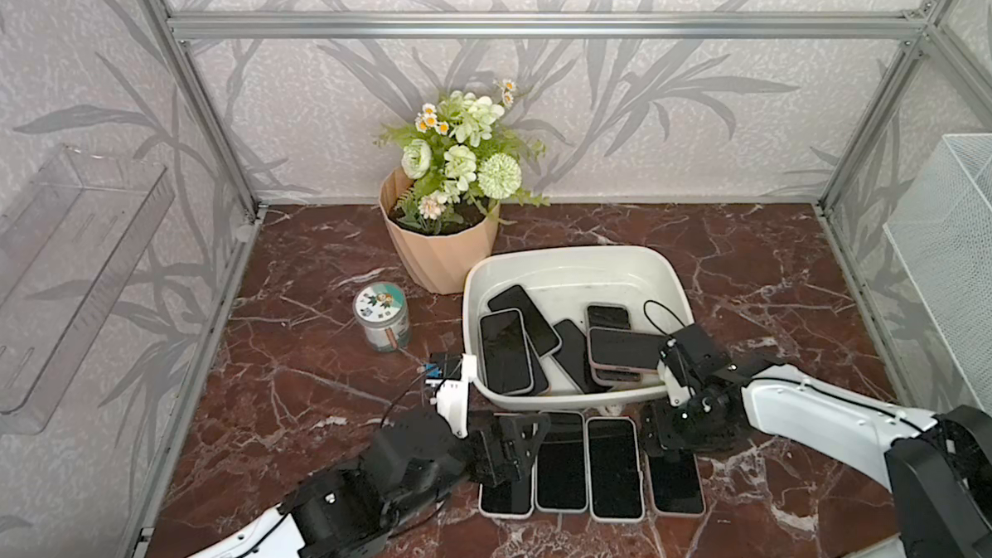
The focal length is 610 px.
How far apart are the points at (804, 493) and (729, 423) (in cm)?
30.2
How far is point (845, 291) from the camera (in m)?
1.096
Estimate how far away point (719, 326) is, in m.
1.054
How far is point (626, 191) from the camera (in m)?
1.258
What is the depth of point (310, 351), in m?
1.015
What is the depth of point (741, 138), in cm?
116.4
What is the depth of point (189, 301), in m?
1.068
